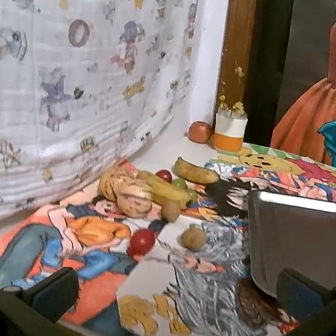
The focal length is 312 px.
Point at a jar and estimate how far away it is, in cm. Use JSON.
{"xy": [230, 133], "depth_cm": 77.7}
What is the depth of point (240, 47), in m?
0.79
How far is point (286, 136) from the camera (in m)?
1.03
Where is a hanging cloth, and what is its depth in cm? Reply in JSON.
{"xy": [7, 51], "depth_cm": 24.3}
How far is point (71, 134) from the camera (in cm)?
37.2
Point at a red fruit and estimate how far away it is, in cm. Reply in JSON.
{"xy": [142, 242], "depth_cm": 33.6}
